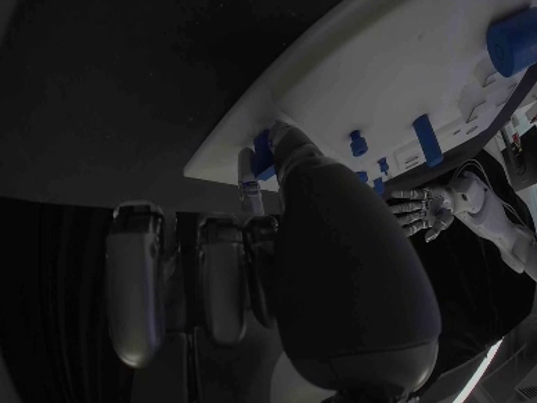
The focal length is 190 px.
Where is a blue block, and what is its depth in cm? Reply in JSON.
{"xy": [425, 135], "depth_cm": 14.0}
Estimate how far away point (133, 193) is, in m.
0.162
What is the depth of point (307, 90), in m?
0.094
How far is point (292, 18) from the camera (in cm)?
7.8
